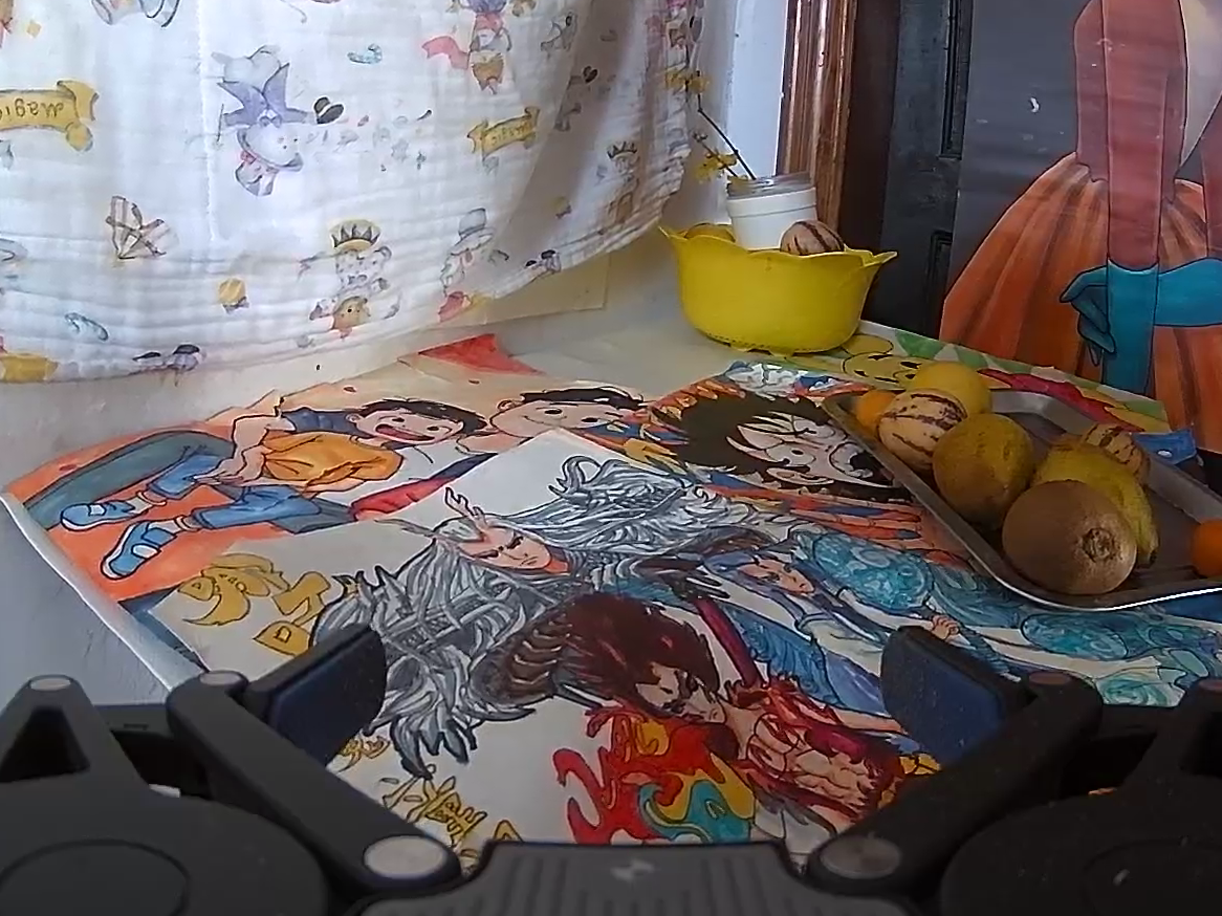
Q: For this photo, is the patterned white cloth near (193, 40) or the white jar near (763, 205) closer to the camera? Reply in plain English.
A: Weighing the patterned white cloth near (193, 40) against the white jar near (763, 205) for camera distance, the nearer is the patterned white cloth.
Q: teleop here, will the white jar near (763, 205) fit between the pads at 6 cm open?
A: no
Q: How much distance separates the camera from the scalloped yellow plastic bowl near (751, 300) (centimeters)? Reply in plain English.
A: The distance between the lens and the scalloped yellow plastic bowl near (751, 300) is 66.2 cm.
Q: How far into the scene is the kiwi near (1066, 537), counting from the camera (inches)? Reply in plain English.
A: In this image, the depth of the kiwi near (1066, 537) is roughly 10.8 in.
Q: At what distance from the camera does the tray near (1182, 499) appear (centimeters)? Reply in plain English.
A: The distance between the lens and the tray near (1182, 499) is 38.8 cm.
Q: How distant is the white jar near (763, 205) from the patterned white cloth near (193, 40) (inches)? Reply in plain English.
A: Going straight from the patterned white cloth near (193, 40) to the white jar near (763, 205) covers 19.3 in.
